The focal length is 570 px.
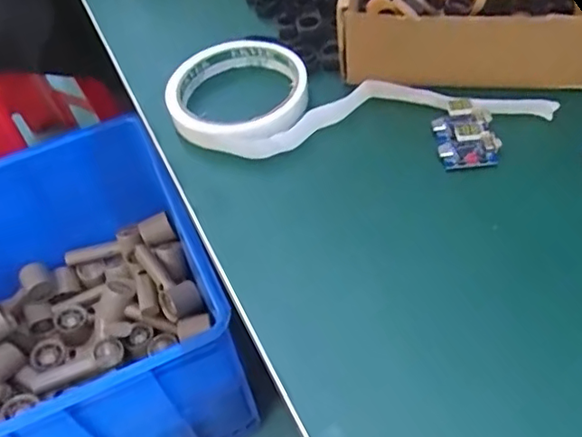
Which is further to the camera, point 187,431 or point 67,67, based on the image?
point 67,67

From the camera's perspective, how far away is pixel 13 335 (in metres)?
0.983

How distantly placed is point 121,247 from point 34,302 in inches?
7.05

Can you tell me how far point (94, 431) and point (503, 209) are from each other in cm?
60.6

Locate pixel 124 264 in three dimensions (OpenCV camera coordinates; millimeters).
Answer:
(-304, 83, 1041)

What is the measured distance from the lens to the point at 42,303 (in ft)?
3.417

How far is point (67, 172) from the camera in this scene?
937 mm

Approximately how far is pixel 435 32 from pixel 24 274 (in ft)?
3.051

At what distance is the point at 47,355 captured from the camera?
0.988 meters

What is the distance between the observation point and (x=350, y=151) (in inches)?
13.85

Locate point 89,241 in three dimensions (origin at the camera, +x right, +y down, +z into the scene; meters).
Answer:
(-0.372, 0.043, 1.056)

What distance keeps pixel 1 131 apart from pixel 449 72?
1000 mm

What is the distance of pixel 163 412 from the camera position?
76.2 cm

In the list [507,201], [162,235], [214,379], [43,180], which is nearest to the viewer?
[507,201]

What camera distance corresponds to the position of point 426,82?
0.356 metres

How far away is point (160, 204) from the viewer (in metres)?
1.048

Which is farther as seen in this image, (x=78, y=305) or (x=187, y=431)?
(x=78, y=305)

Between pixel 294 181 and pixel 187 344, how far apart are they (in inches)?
15.89

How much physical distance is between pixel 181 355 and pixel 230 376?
0.128m

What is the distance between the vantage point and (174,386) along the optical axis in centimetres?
73.2

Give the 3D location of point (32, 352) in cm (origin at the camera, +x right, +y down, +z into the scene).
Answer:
(-44.5, 23.1, 98.4)

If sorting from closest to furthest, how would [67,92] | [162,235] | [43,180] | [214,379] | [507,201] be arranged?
[507,201], [214,379], [43,180], [162,235], [67,92]

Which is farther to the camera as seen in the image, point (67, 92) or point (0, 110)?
point (67, 92)
